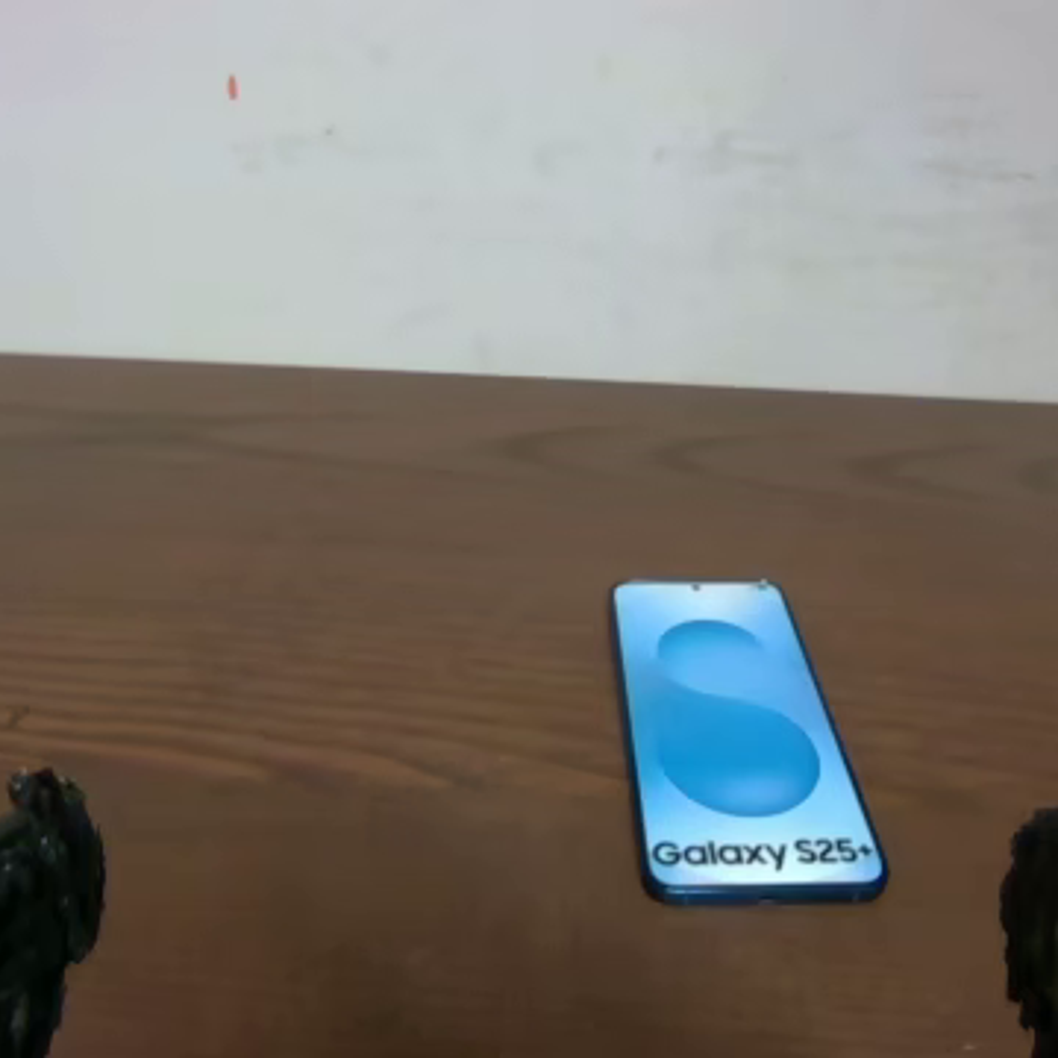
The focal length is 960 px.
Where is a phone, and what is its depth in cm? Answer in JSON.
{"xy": [753, 818], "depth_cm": 30.2}
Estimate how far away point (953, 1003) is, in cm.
26.0
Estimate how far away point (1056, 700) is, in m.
0.37
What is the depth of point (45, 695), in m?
0.35
